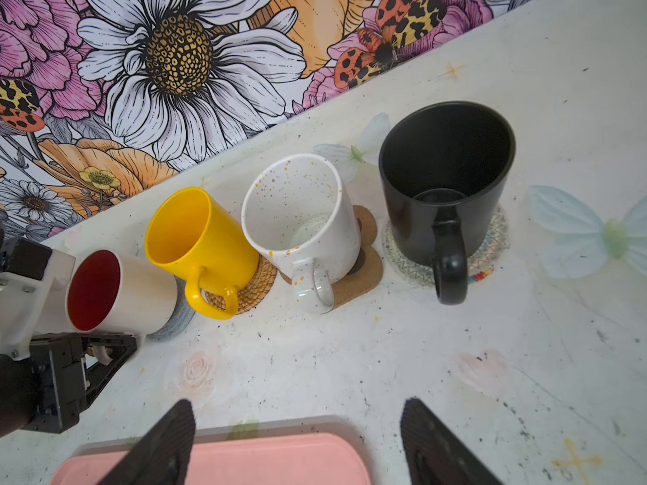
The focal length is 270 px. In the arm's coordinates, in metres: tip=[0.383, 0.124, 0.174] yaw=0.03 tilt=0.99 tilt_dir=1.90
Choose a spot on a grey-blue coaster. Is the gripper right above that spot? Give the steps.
Grey-blue coaster: at (181, 310)
Going straight down, the gripper lands at: (375, 406)
Gap right in the picture ~ -0.230 m
Gap up in the picture ~ 0.103 m
Picture right, in the arm's axes = (cos(yaw), sin(yaw)) = (cos(0.03), sin(0.03)) = (1.000, 0.030)
Picture up, in the arm's axes = (-sin(yaw), cos(yaw)) = (-0.030, 1.000)
Move = gap right * picture right + gap up * picture up = -0.230 * (1.000, 0.030) + 0.103 * (-0.030, 1.000) = (-0.233, 0.096) m
Target = tip + move = (0.383, 0.124) + (-0.233, 0.096) = (0.150, 0.220) m
Length of the move = sqrt((-0.233)**2 + 0.096**2) = 0.252 m
Lined up (within 0.02 m)? 0.252 >= 0.02, so no
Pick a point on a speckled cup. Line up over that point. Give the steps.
Speckled cup: at (298, 219)
Going straight down, the gripper lands at: (375, 406)
Gap right in the picture ~ -0.056 m
Gap up in the picture ~ 0.173 m
Picture right, in the arm's axes = (cos(yaw), sin(yaw)) = (cos(0.03), sin(0.03)) = (1.000, 0.030)
Picture up, in the arm's axes = (-sin(yaw), cos(yaw)) = (-0.030, 1.000)
Move = gap right * picture right + gap up * picture up = -0.056 * (1.000, 0.030) + 0.173 * (-0.030, 1.000) = (-0.061, 0.171) m
Target = tip + move = (0.383, 0.124) + (-0.061, 0.171) = (0.322, 0.295) m
Length of the move = sqrt((-0.061)**2 + 0.171**2) = 0.182 m
Lined up before the move (within 0.02 m)? 0.182 >= 0.02, so no
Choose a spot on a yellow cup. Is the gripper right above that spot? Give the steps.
Yellow cup: at (197, 244)
Going straight down, the gripper lands at: (375, 406)
Gap right in the picture ~ -0.119 m
Gap up in the picture ~ 0.120 m
Picture right, in the arm's axes = (cos(yaw), sin(yaw)) = (cos(0.03), sin(0.03)) = (1.000, 0.030)
Picture up, in the arm's axes = (-sin(yaw), cos(yaw)) = (-0.030, 1.000)
Move = gap right * picture right + gap up * picture up = -0.119 * (1.000, 0.030) + 0.120 * (-0.030, 1.000) = (-0.123, 0.116) m
Target = tip + move = (0.383, 0.124) + (-0.123, 0.116) = (0.260, 0.240) m
Length of the move = sqrt((-0.123)**2 + 0.116**2) = 0.169 m
Lined up (within 0.02 m)? 0.169 >= 0.02, so no
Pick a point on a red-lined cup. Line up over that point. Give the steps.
Red-lined cup: at (122, 293)
Going straight down, the gripper lands at: (375, 406)
Gap right in the picture ~ -0.222 m
Gap up in the picture ~ 0.097 m
Picture right, in the arm's axes = (cos(yaw), sin(yaw)) = (cos(0.03), sin(0.03)) = (1.000, 0.030)
Picture up, in the arm's axes = (-sin(yaw), cos(yaw)) = (-0.030, 1.000)
Move = gap right * picture right + gap up * picture up = -0.222 * (1.000, 0.030) + 0.097 * (-0.030, 1.000) = (-0.225, 0.090) m
Target = tip + move = (0.383, 0.124) + (-0.225, 0.090) = (0.158, 0.214) m
Length of the move = sqrt((-0.225)**2 + 0.090**2) = 0.242 m
Lined up before the move (within 0.02 m)? 0.242 >= 0.02, so no
